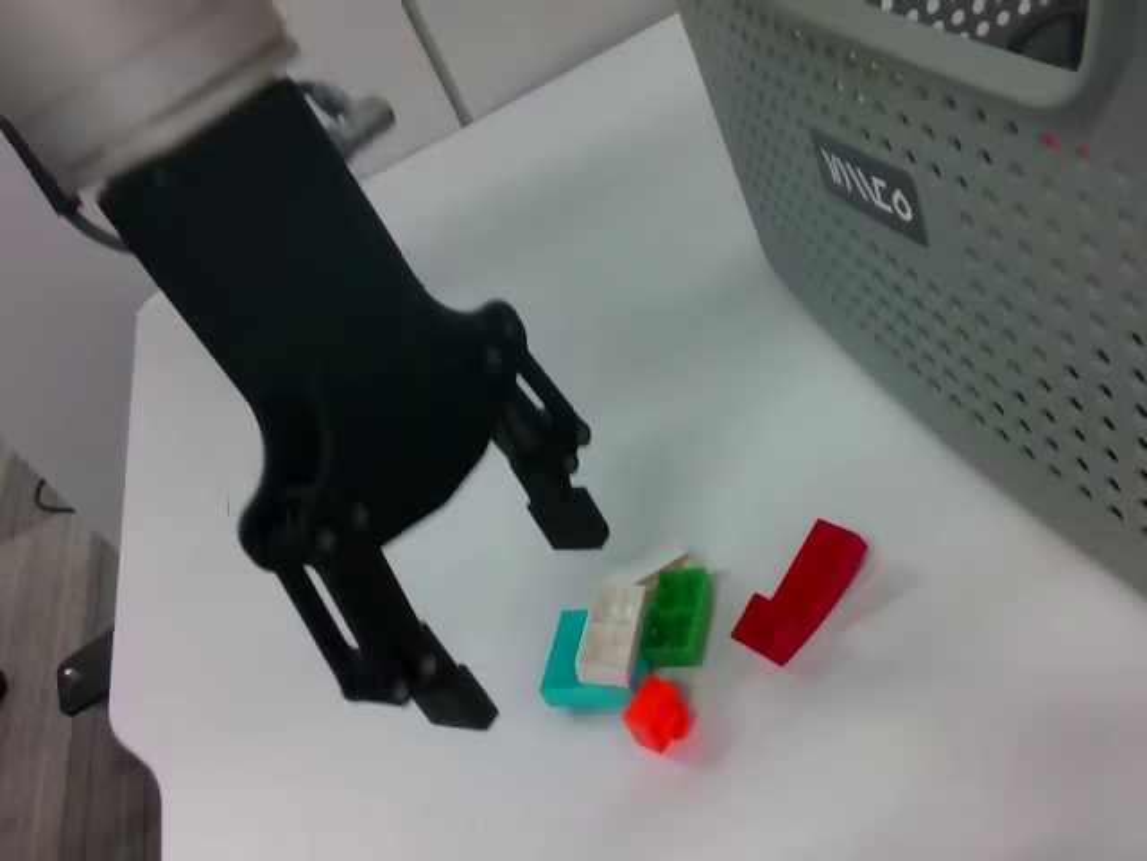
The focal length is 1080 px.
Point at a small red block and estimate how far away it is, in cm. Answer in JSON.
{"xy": [660, 711], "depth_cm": 31.3}
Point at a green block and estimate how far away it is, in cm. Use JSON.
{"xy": [678, 614], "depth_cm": 34.1}
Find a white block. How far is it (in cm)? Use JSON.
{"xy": [620, 628], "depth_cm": 33.2}
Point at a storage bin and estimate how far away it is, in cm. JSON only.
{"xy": [1004, 268], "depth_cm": 26.0}
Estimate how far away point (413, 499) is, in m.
0.250
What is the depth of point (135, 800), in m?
1.532
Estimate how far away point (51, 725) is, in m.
1.723
